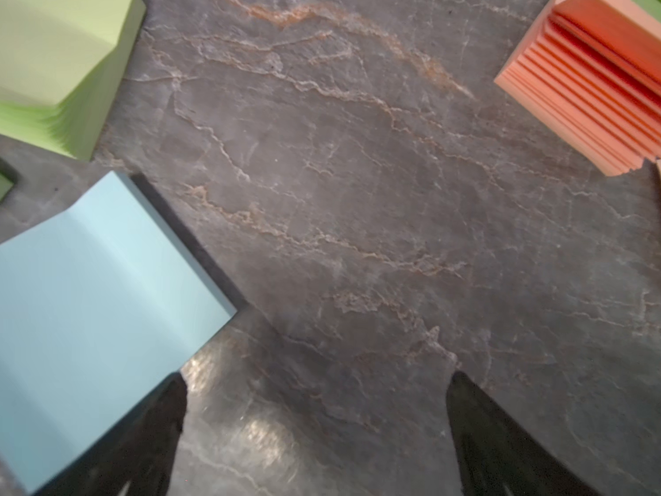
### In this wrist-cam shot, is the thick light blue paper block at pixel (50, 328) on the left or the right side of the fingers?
Left

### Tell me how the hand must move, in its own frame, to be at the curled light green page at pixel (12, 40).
0.127 meters to the left, 0.096 meters up and 0.078 meters forward

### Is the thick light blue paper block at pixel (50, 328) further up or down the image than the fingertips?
Up

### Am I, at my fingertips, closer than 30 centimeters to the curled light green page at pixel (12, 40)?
Yes

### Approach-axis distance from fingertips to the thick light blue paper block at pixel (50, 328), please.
0.025 meters

